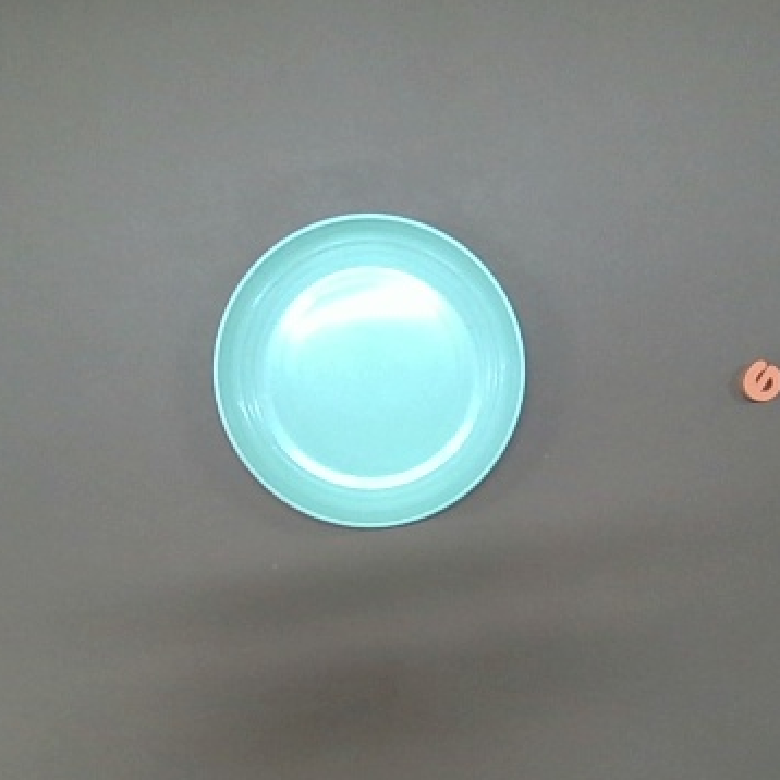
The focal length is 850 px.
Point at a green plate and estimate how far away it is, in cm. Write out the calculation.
Pixel: (369, 373)
Edges: (212, 371), (528, 371)
Span in pixels = 528 - 212 = 316 px
Physical span: about 20.0 cm
Distance = focal length * physical span / span in pixels = 850 * 20.0 / 316 = 53.8 cm
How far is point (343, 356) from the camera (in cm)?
55.1
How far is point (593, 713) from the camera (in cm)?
58.9
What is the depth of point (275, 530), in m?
0.571
